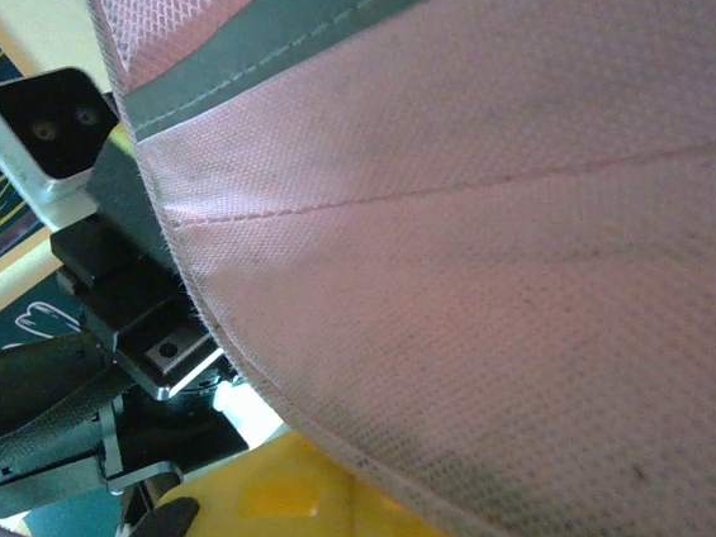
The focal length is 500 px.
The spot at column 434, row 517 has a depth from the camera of 6.0 centimeters.
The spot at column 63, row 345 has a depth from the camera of 22.0 centimeters.
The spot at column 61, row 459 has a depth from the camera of 20.8 centimeters.
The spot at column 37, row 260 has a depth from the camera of 51.7 centimeters.
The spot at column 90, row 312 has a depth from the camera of 16.2 centimeters.
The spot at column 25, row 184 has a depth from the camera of 18.8 centimeters.
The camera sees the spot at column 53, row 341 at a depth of 22.1 centimeters.
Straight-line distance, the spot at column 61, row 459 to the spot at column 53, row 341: 5.1 centimeters.
